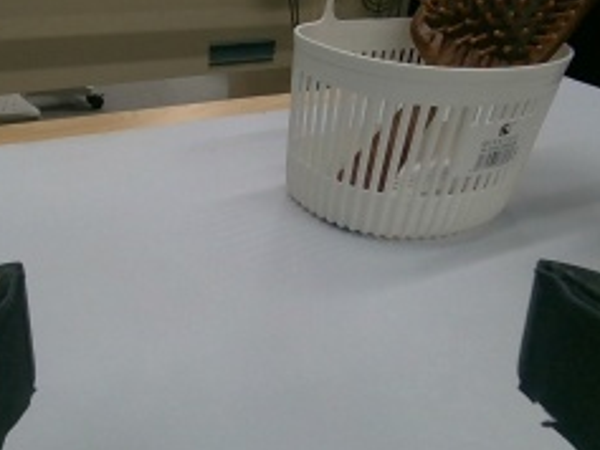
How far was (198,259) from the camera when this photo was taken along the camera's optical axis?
28.8 centimetres

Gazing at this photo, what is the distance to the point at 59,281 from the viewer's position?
25.7 cm

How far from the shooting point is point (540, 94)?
306mm

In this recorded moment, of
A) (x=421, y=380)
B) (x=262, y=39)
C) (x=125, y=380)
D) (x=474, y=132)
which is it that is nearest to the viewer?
(x=125, y=380)

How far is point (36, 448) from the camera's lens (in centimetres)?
17.7

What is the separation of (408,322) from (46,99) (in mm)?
1947

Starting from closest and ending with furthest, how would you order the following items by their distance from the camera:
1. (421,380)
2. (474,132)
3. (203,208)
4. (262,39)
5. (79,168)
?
(421,380)
(474,132)
(203,208)
(79,168)
(262,39)

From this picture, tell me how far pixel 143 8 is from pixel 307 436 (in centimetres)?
139.7

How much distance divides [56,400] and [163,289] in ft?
0.26

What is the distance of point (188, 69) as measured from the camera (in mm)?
1538

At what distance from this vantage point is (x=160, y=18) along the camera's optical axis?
4.661 feet

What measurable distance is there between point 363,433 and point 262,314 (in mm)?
74

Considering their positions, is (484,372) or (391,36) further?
(391,36)

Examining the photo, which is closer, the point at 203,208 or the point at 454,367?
the point at 454,367

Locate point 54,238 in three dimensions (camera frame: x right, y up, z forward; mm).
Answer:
(-135, -7, 287)

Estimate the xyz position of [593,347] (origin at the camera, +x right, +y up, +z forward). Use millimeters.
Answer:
(40, -17, 81)

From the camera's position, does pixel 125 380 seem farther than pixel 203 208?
No

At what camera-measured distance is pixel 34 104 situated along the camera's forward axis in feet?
5.99

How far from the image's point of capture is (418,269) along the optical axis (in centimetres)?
30.7

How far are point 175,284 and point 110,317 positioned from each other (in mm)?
39

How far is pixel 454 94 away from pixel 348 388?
0.15m

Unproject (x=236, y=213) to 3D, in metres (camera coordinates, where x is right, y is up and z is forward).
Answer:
(-0.039, 0.007, 0.335)

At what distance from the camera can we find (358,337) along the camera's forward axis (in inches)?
9.95
